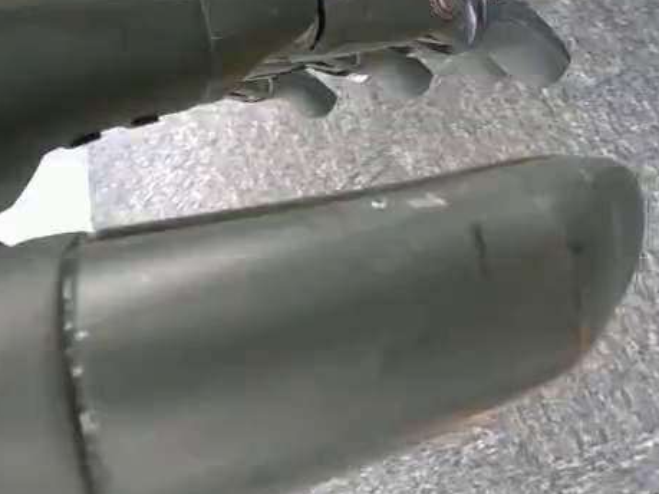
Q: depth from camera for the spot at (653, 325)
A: That's 0.540m.
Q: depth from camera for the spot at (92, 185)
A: That's 1.586m.
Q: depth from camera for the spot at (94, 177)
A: That's 1.592m.
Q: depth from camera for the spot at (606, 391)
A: That's 0.572m.
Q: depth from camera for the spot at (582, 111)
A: That's 0.604m.
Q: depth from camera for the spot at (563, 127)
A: That's 0.621m.
